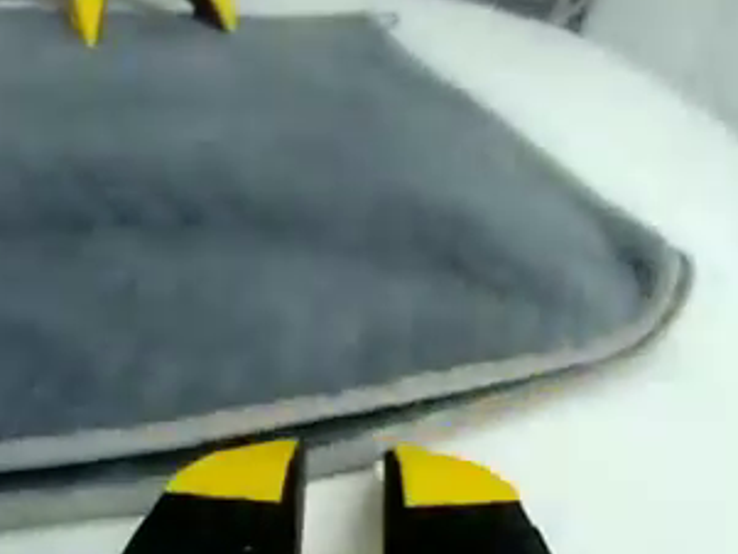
Can the camera see the towel right now? Yes or no? Yes.
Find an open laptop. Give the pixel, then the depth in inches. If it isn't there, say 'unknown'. unknown
I'd like the distance from the camera to point (131, 104). Give it in inches. Number only. 8.8
